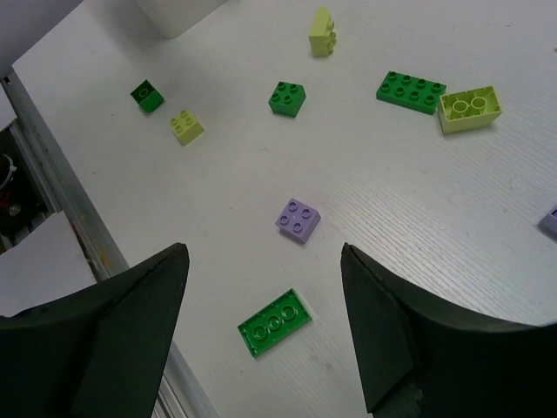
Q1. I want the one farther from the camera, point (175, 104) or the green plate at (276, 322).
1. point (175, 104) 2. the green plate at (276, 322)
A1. 1.

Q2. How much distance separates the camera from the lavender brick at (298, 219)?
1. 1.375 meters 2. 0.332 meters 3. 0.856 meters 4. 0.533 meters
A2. 2.

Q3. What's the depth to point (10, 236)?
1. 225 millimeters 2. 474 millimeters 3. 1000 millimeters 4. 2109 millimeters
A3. 2.

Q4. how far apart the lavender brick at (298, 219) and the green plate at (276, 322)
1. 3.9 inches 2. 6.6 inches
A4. 1.

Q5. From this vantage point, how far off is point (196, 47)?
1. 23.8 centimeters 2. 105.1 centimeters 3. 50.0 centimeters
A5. 3.

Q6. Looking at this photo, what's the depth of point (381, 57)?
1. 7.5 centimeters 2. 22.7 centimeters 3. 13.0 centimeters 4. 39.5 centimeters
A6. 4.

